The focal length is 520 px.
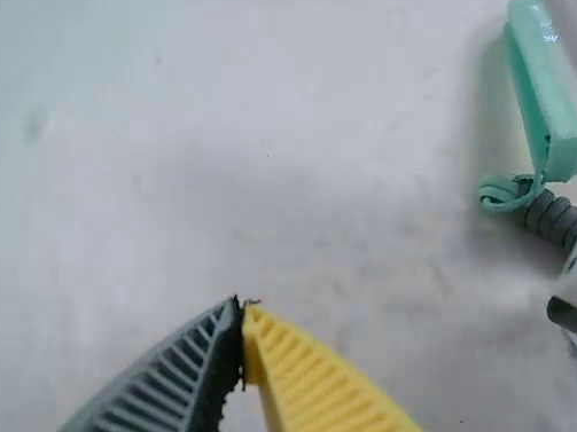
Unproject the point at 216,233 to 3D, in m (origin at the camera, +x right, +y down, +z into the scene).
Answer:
(-0.035, 0.008, 0.247)

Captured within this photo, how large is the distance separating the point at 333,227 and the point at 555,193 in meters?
0.10

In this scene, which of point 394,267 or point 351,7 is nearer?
point 394,267

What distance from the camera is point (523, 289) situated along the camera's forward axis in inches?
8.30

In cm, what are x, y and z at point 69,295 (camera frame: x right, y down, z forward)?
(-10.4, 3.8, 24.3)

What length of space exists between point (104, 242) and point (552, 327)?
20.4 cm

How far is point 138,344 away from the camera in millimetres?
223

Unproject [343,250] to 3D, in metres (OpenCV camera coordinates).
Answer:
(0.025, 0.016, 0.233)

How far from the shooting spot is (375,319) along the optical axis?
0.702ft

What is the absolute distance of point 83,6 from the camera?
1.268 feet

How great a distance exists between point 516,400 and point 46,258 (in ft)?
0.72

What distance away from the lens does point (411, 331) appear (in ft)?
0.68

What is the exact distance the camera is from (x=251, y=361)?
0.12 m

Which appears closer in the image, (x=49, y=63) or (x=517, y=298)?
(x=517, y=298)

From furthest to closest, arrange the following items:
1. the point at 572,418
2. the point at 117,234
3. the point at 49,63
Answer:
the point at 49,63 → the point at 117,234 → the point at 572,418

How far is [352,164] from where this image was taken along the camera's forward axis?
0.26 meters

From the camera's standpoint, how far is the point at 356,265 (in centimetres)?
22.9

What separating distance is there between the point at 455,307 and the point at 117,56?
10.42 inches

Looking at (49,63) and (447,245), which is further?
(49,63)

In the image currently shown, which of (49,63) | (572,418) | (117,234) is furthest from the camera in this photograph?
(49,63)

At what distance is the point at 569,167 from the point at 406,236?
0.237ft

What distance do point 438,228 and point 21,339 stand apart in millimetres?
196

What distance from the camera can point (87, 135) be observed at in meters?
0.31
